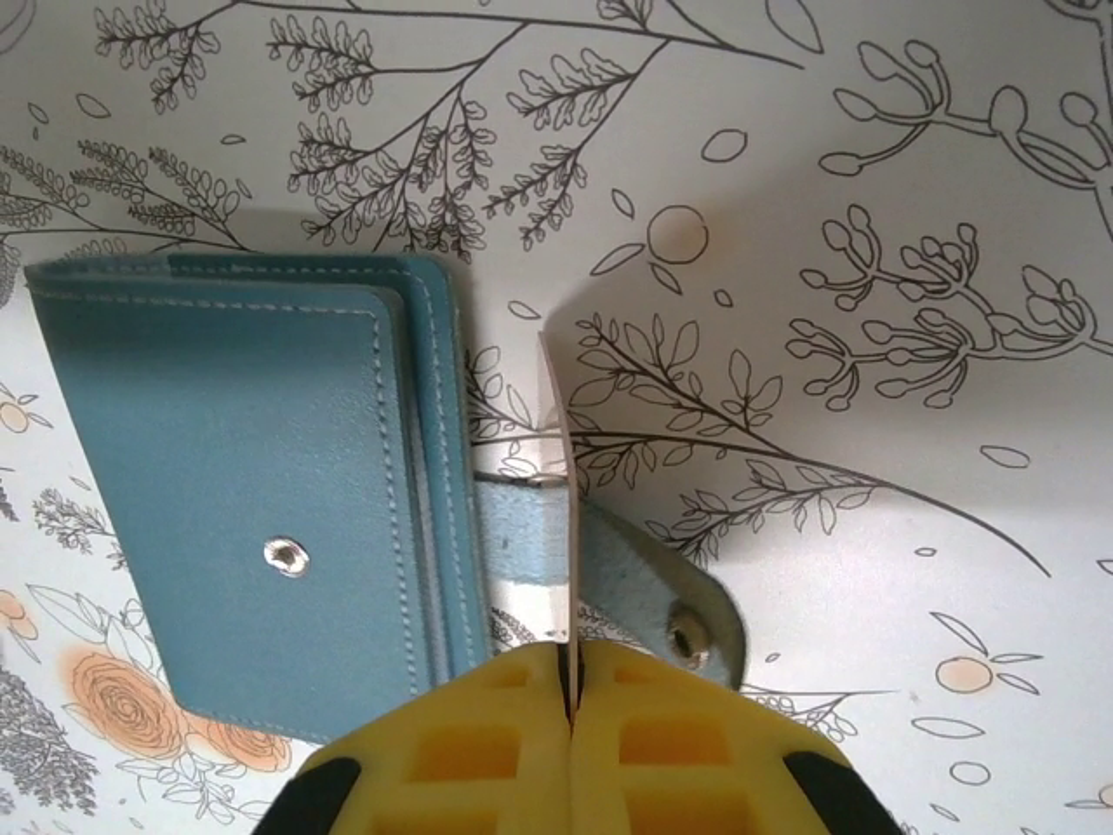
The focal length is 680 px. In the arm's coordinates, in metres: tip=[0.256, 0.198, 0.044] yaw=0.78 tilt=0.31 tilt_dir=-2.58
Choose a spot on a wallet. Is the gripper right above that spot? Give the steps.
Wallet: pixel (259, 487)
Spot straight below the gripper: (621, 551)
Gap right in the picture ≈ -0.064 m
Gap up in the picture ≈ 0.012 m
Picture right, in the arm's axes = (cos(yaw), sin(yaw)) = (cos(0.78), sin(0.78)) = (0.711, 0.703)
Picture up, in the arm's axes = (-sin(yaw), cos(yaw)) = (-0.703, 0.711)
Move = gap right · picture right + gap up · picture up = -0.064 · (0.711, 0.703) + 0.012 · (-0.703, 0.711) = (-0.054, -0.036) m
New position = tip + move = (0.256, 0.198) + (-0.054, -0.036) = (0.202, 0.162) m
Length of the move = √((-0.054)² + (-0.036)²) = 0.065 m
Lined up (within 0.02 m)? 0.065 ≥ 0.02, so no
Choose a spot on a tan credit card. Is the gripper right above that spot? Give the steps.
Tan credit card: pixel (567, 487)
Spot straight below the gripper: (621, 551)
Gap right in the picture ≈ -0.009 m
Gap up in the picture ≈ 0.013 m
Picture right, in the arm's axes = (cos(yaw), sin(yaw)) = (cos(0.78), sin(0.78)) = (0.711, 0.703)
Picture up, in the arm's axes = (-sin(yaw), cos(yaw)) = (-0.703, 0.711)
Move = gap right · picture right + gap up · picture up = -0.009 · (0.711, 0.703) + 0.013 · (-0.703, 0.711) = (-0.016, 0.003) m
New position = tip + move = (0.256, 0.198) + (-0.016, 0.003) = (0.240, 0.201) m
Length of the move = √((-0.016)² + 0.003²) = 0.016 m
Lined up (within 0.02 m)? 0.016 < 0.02, so yes
